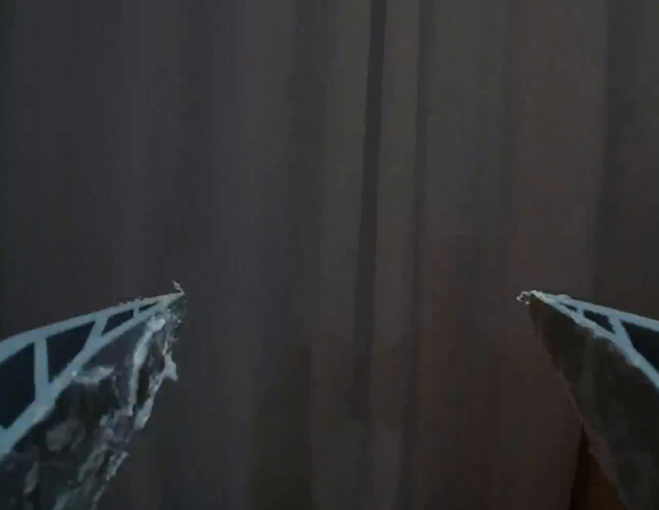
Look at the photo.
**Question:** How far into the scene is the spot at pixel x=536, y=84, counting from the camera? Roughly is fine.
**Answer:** The camera is 90 centimeters from the spot at pixel x=536, y=84.

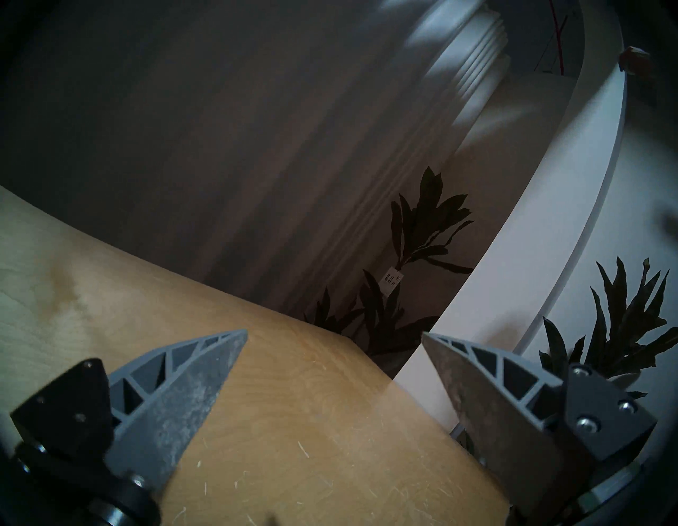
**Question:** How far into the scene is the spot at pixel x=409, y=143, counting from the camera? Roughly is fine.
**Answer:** The camera is 128 centimeters from the spot at pixel x=409, y=143.

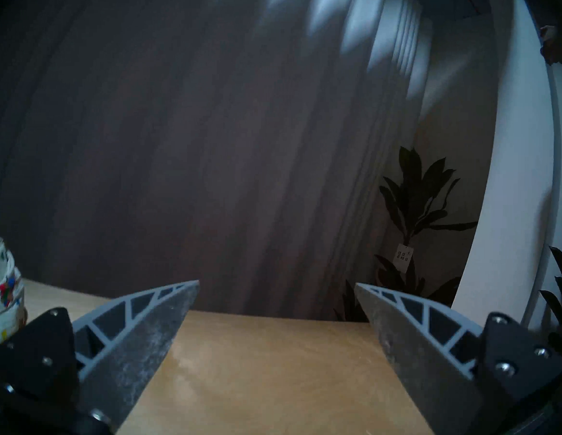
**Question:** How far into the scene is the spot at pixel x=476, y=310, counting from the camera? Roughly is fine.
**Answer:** The camera is 59 centimeters from the spot at pixel x=476, y=310.

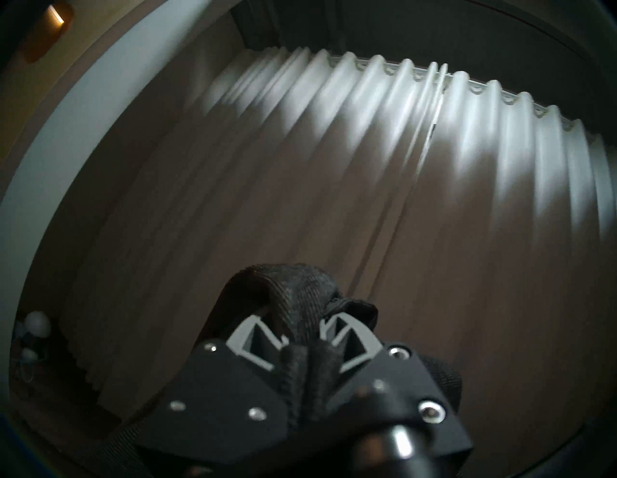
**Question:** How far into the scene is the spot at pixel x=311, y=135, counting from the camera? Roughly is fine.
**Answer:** The camera is 137 centimeters from the spot at pixel x=311, y=135.

